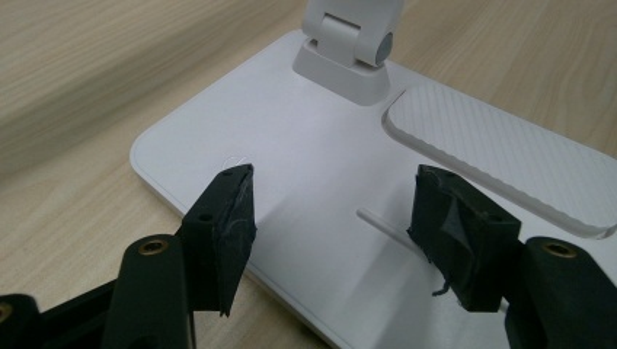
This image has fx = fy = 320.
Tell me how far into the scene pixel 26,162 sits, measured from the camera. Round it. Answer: 14 centimetres.
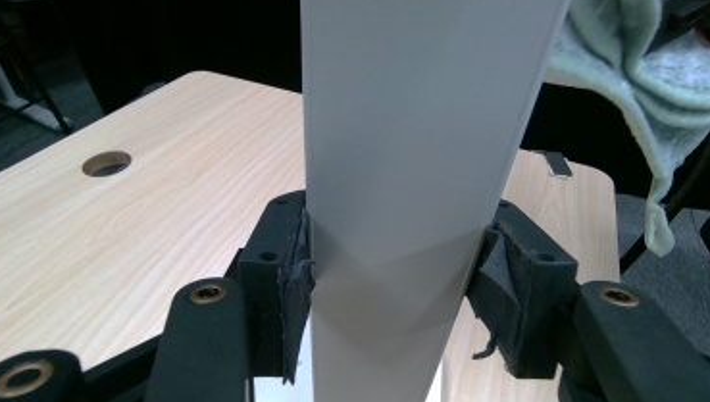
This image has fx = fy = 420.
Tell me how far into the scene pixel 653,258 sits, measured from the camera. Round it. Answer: 130 centimetres.
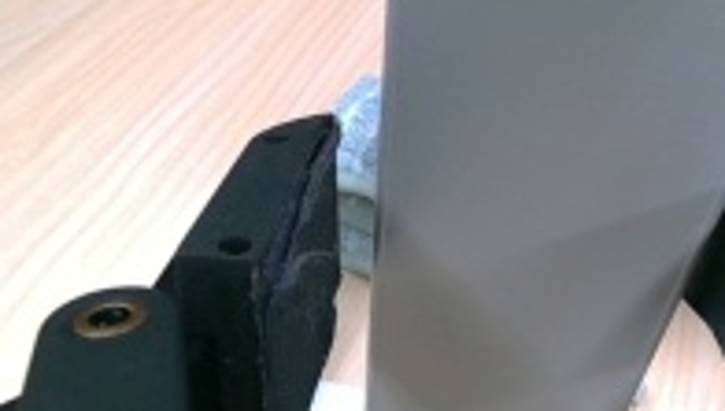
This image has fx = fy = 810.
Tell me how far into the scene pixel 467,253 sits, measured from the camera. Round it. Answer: 9 centimetres.
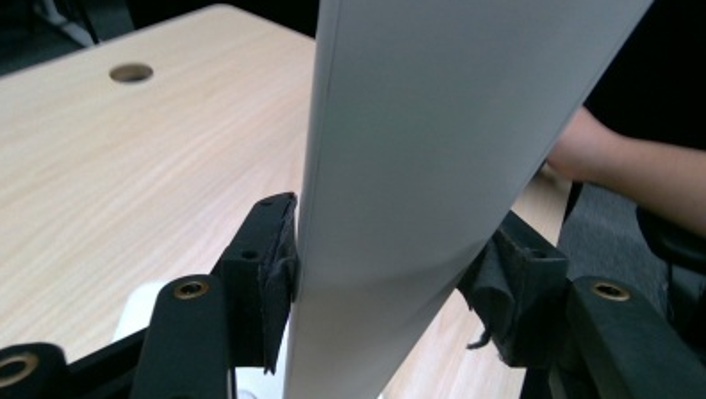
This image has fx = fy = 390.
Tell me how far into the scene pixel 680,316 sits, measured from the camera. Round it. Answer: 111 centimetres.
